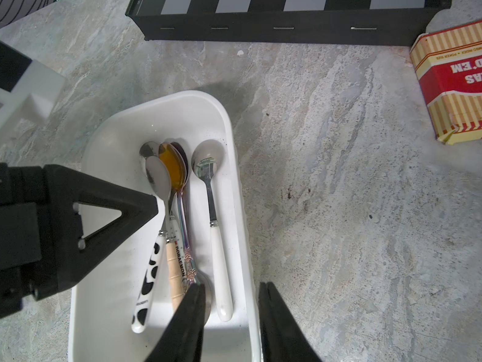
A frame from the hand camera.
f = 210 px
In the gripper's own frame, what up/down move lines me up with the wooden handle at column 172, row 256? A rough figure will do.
Down: 8 centimetres

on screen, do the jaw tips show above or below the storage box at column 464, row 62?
Below

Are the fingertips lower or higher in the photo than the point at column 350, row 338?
Higher

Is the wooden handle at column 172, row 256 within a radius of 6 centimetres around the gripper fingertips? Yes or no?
No

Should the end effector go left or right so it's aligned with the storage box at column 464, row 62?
Right

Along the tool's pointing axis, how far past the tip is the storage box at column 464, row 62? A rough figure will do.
About 13 centimetres

